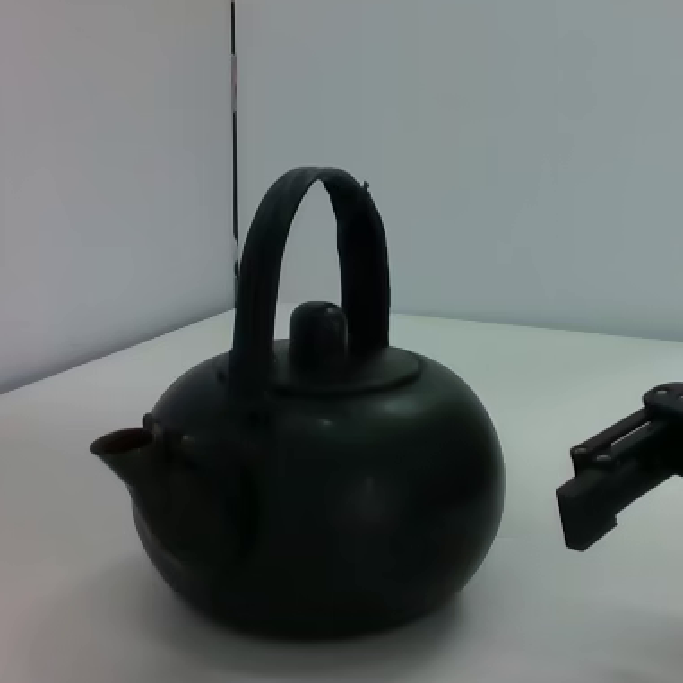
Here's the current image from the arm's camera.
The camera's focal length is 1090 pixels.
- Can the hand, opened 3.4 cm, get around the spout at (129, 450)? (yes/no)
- Yes
